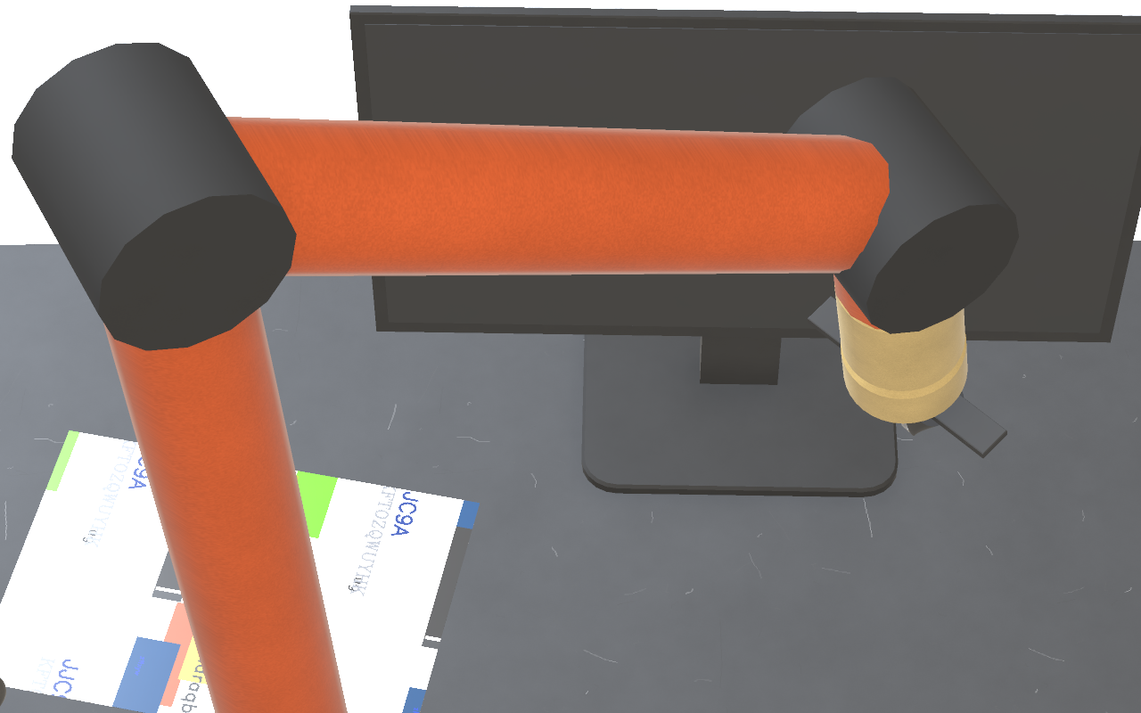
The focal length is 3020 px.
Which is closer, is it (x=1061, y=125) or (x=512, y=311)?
(x=1061, y=125)

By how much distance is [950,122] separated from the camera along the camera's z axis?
190.4 centimetres

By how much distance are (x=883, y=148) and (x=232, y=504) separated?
14.63 inches

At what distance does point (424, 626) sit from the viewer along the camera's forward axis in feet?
6.649

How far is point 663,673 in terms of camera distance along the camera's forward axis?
2.004 m

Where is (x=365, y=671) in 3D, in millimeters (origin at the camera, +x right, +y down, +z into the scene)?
(-136, 209, 2005)

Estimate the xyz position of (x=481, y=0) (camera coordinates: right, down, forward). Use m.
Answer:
(-0.097, -0.388, 3.292)

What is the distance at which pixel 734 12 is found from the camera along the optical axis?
1838 millimetres

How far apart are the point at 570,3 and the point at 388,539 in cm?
132.8

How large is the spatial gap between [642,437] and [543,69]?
0.341 meters

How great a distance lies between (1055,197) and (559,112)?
1.083ft

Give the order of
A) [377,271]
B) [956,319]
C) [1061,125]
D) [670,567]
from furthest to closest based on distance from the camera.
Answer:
[670,567] → [1061,125] → [956,319] → [377,271]

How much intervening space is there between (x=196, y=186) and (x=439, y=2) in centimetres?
208.1

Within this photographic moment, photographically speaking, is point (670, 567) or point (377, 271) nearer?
point (377, 271)

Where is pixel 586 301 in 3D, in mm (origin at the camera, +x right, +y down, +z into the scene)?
(11, -37, 2053)

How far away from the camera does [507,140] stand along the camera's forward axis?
4.510 ft

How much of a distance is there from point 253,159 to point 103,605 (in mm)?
815

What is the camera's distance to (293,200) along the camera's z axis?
1.292 m

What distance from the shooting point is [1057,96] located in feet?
6.177

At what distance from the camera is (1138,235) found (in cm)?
308.5

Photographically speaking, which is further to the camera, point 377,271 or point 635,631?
point 635,631

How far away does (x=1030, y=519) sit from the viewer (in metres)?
2.080

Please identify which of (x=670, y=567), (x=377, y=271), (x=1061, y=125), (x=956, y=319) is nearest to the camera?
(x=377, y=271)
